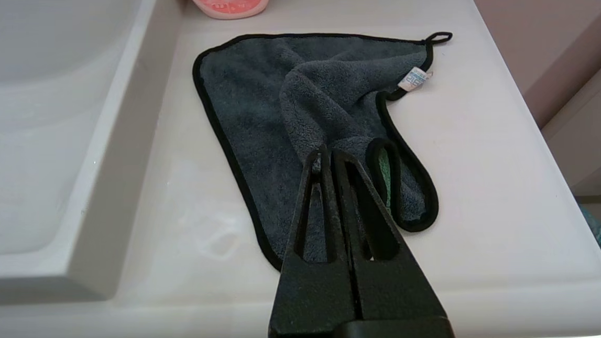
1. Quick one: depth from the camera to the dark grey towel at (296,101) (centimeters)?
28.9
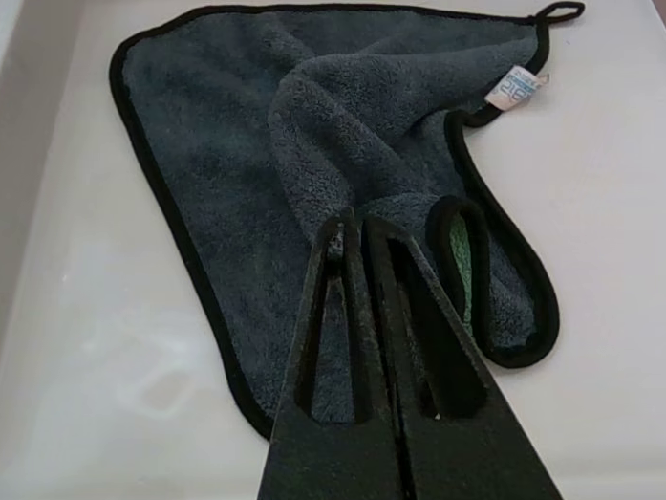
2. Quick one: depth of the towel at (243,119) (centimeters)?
33.0
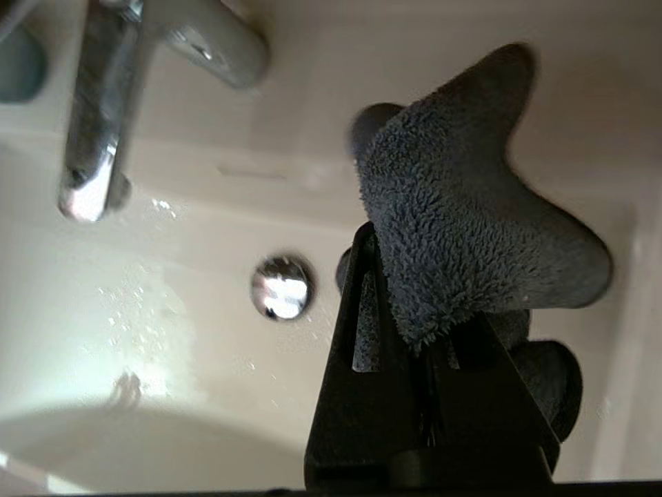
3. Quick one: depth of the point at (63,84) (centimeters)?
42.5
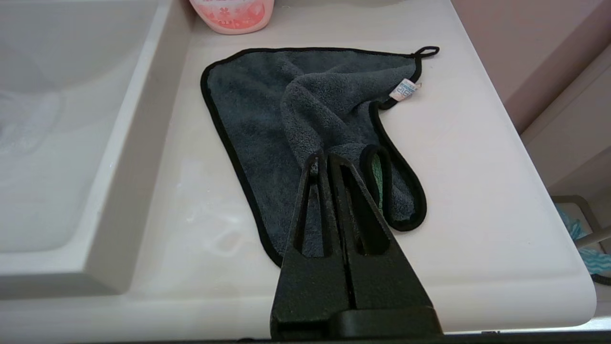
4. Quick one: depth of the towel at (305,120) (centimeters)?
28.8
